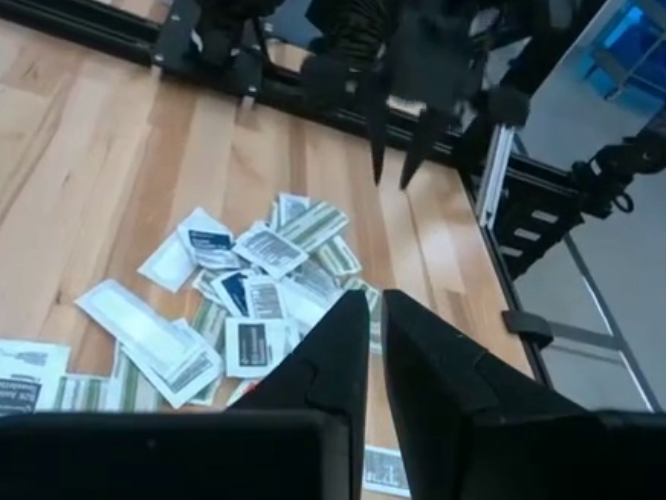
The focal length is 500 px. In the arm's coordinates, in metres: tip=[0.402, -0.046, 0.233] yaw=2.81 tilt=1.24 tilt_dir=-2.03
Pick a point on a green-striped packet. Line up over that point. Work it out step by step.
Green-striped packet: pixel (320, 224)
Where the gripper would land: below the image
Gap right in the image ≈ 0.057 m
Gap up in the image ≈ 0.306 m
Image right, in the arm's axes = (cos(yaw), sin(yaw)) = (cos(2.81), sin(2.81)) = (-0.946, 0.326)
Image up, in the arm's axes = (-sin(yaw), cos(yaw)) = (-0.326, -0.946)
Move = gap right × image right + gap up × image up = 0.057 × (-0.946, 0.326) + 0.306 × (-0.326, -0.946) = (-0.154, -0.271) m
Goal = tip + move = (0.402, -0.046) + (-0.154, -0.271) = (0.248, -0.317) m
Distance to move = √((-0.154)² + (-0.271)²) = 0.312 m
Lined up before moving (within 0.02 m)? 0.312 ≥ 0.02, so no
